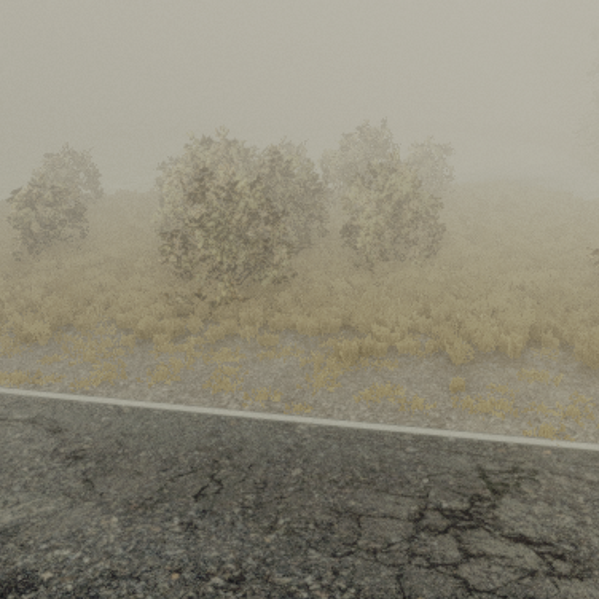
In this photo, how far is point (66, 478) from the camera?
22.4 feet

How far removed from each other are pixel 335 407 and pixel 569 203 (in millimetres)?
16717

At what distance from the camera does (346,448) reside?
271 inches

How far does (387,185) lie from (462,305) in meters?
4.39

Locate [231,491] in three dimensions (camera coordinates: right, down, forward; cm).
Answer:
(-78, 232, 627)

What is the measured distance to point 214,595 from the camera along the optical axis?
4.93m

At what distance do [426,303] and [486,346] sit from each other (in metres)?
2.27

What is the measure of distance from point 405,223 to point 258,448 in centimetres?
890

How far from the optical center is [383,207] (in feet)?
45.8

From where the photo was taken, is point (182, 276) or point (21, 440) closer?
point (21, 440)

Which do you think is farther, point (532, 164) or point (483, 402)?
point (532, 164)

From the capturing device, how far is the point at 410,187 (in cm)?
1348

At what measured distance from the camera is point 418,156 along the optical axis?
2234 centimetres

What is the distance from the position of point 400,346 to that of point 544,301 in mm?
3503

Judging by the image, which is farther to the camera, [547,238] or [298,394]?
[547,238]

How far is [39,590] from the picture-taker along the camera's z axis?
5248mm

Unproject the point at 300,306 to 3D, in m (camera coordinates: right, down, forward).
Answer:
(0.08, 0.19, 12.65)

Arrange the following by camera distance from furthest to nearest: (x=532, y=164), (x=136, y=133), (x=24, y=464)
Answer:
(x=136, y=133)
(x=532, y=164)
(x=24, y=464)

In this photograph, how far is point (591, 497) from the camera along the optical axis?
5499 mm

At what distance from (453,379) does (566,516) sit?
3205 mm

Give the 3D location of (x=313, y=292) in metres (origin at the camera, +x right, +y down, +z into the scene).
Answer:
(0.37, -0.16, 11.83)

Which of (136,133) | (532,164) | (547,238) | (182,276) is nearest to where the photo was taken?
(182,276)

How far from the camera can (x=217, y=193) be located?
12176 millimetres
